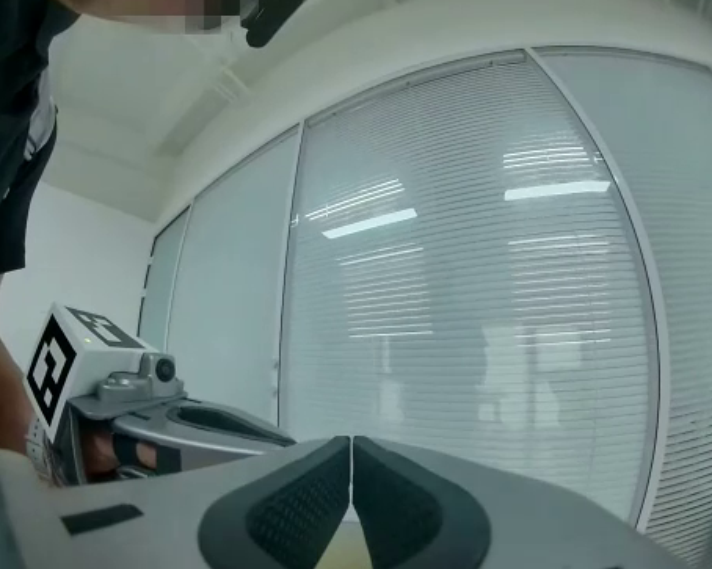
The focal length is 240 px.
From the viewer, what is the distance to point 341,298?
733 mm

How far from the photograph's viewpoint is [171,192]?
203.2 centimetres

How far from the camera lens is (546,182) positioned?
0.541m

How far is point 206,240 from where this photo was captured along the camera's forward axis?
1268 mm

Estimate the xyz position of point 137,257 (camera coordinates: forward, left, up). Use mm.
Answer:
(1836, 2134, 328)

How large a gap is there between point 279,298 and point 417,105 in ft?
3.016

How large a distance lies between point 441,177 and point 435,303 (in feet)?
1.298

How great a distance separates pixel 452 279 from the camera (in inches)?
23.55

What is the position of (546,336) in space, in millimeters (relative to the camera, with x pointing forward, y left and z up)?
(458, -446, -108)

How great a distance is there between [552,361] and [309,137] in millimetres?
1284

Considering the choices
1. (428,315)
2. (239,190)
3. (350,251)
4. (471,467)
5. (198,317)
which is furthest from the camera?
(239,190)

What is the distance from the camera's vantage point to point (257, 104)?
60.13 inches

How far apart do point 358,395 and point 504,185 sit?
729 millimetres

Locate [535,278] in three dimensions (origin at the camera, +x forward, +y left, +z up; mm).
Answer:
(504, -438, 26)

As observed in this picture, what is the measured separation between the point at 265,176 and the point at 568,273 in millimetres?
1284

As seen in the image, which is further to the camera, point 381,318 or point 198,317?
point 198,317

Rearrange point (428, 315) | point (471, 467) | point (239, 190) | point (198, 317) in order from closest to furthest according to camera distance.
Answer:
point (471, 467) < point (428, 315) < point (198, 317) < point (239, 190)

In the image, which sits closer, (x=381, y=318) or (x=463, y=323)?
(x=463, y=323)

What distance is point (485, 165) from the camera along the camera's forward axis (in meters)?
0.639

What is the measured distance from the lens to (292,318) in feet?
2.618

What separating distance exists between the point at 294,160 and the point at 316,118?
0.950ft

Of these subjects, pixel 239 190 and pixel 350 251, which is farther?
pixel 239 190

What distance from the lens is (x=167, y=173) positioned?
2.227 m
